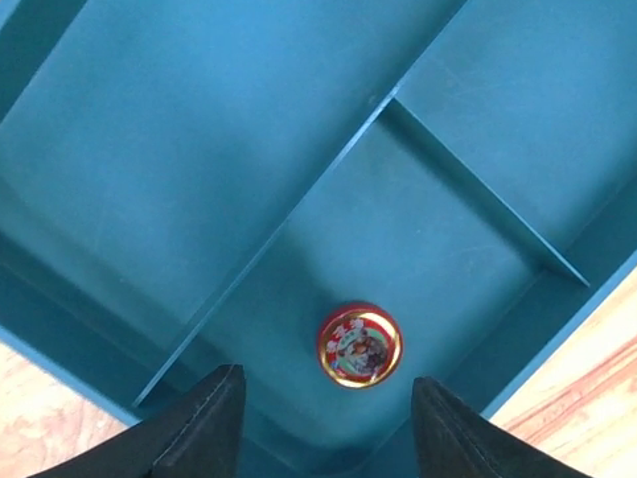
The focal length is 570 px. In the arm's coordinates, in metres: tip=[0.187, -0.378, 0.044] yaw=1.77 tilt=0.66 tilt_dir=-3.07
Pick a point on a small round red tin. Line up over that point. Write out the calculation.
Small round red tin: pixel (358, 336)
Where the gripper would land: (319, 362)
Gap right in the picture ~ 0.012 m
Gap up in the picture ~ 0.008 m
Picture right, in the arm's axes = (cos(yaw), sin(yaw)) = (cos(1.77), sin(1.77)) = (-0.198, 0.980)
Picture up, in the arm's axes = (-sin(yaw), cos(yaw)) = (-0.980, -0.198)
Move = gap right * picture right + gap up * picture up = 0.012 * (-0.198, 0.980) + 0.008 * (-0.980, -0.198) = (-0.010, 0.010) m
Target = tip + move = (0.187, -0.378) + (-0.010, 0.010) = (0.177, -0.368) m
Length of the move = sqrt((-0.010)**2 + 0.010**2) = 0.014 m
Lined up to begin with (within 0.02 m)? 0.014 < 0.02, so yes
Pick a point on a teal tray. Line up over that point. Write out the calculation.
Teal tray: pixel (192, 165)
Where the gripper would land: (319, 362)
Gap right in the picture ~ -0.036 m
Gap up in the picture ~ 0.056 m
Picture right, in the arm's axes = (cos(yaw), sin(yaw)) = (cos(1.77), sin(1.77)) = (-0.198, 0.980)
Picture up, in the arm's axes = (-sin(yaw), cos(yaw)) = (-0.980, -0.198)
Move = gap right * picture right + gap up * picture up = -0.036 * (-0.198, 0.980) + 0.056 * (-0.980, -0.198) = (-0.048, -0.046) m
Target = tip + move = (0.187, -0.378) + (-0.048, -0.046) = (0.139, -0.424) m
Length of the move = sqrt((-0.048)**2 + (-0.046)**2) = 0.066 m
Lined up to begin with (within 0.02 m)? 0.066 >= 0.02, so no
